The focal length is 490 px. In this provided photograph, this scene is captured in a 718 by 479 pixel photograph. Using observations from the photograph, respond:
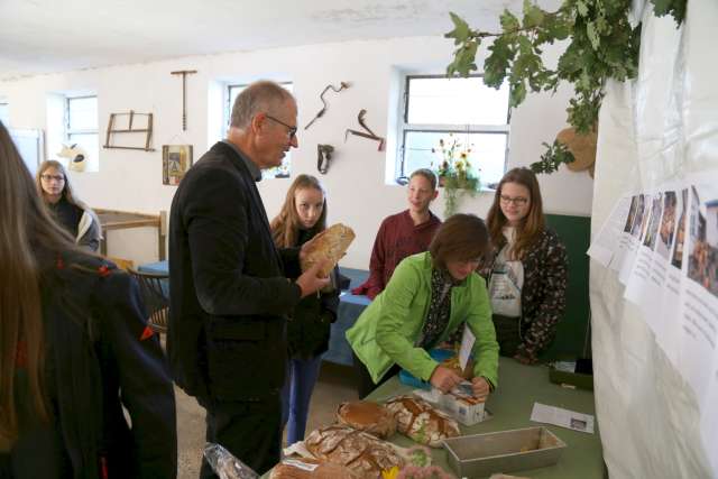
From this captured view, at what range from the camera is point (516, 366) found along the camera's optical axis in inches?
73.5

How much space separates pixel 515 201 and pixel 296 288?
1.09 m

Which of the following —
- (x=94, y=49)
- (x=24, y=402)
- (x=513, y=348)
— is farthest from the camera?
(x=94, y=49)

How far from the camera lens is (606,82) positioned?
4.03ft

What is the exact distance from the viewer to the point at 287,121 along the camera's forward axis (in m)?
1.48

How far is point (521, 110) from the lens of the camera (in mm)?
3520

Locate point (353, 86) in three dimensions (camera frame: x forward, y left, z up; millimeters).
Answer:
(4098, 42, 1270)

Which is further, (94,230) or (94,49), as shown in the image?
(94,49)

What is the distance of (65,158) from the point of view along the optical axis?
6.16 meters

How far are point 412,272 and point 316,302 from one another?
0.58 metres

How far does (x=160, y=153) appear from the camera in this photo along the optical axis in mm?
5227

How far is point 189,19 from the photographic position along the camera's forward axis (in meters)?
3.66

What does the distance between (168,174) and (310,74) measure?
1975 millimetres

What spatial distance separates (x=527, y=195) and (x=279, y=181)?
300 centimetres

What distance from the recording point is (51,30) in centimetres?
409

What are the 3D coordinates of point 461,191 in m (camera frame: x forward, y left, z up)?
(3.80, -0.79, 0.37)

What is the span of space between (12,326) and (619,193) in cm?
115

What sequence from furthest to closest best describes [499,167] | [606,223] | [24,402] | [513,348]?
[499,167], [513,348], [606,223], [24,402]

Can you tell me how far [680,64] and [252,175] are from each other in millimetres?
1091

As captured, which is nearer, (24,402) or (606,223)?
(24,402)

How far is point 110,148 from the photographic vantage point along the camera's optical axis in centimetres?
562

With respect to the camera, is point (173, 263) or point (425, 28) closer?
point (173, 263)

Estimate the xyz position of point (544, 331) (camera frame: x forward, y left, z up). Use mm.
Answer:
(1876, -708, -351)
